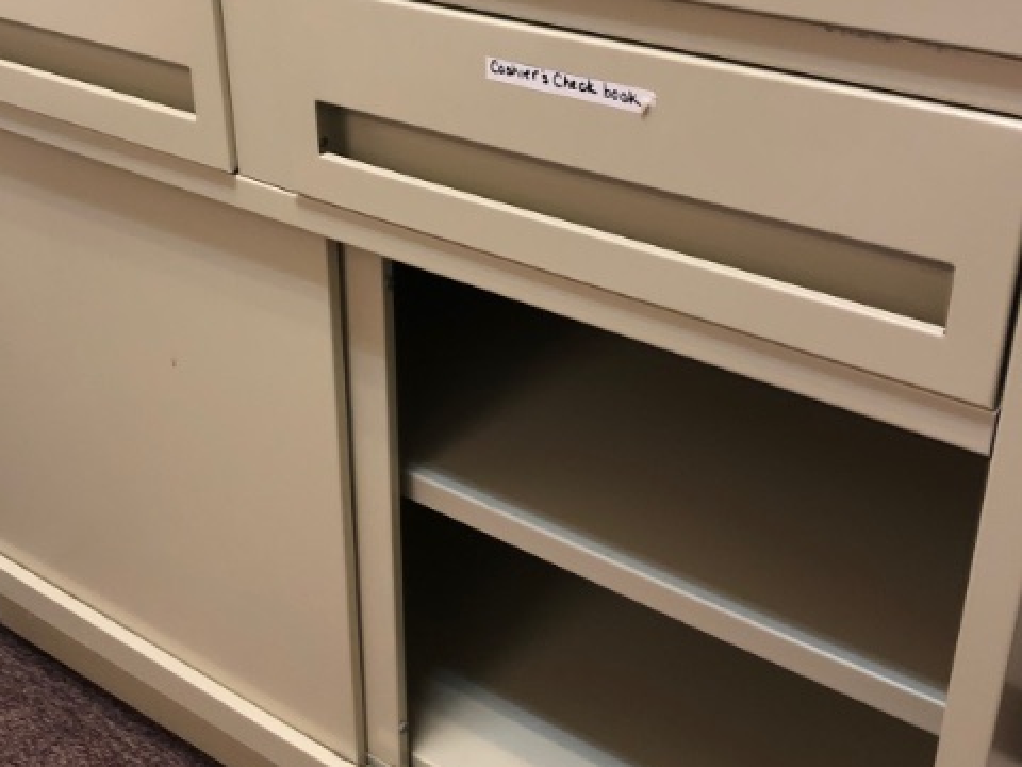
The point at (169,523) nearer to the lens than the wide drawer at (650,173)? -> No
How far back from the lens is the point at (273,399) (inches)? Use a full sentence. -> Looking through the camera, the point at (273,399) is about 59.9 inches away.
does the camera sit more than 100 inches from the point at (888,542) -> No
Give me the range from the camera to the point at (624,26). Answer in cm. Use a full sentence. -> The point at (624,26) appears at a camera distance of 117.6 centimetres.
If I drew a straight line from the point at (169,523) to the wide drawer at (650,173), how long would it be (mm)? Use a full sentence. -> The Euclidean distance from the point at (169,523) to the wide drawer at (650,173) measures 661 millimetres.
